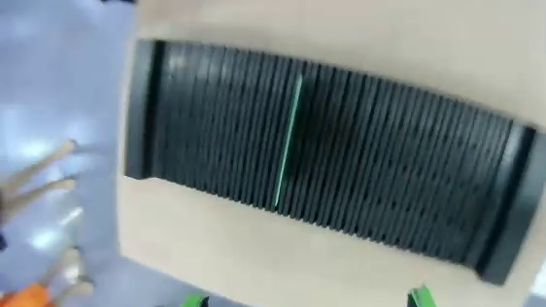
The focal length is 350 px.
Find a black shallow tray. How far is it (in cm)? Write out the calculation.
Pixel: (404, 166)
Edges: (310, 222), (354, 72)
Size in the image = √((354 − 310)² + (222 − 72)²) = 156 px
Real size ≈ 17.3 cm
Depth = focal length × real size ÷ size in the image = 350 × 17.3 ÷ 156 = 38.8 cm
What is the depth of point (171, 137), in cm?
41.1
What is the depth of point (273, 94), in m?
0.368
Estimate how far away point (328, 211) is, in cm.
39.4
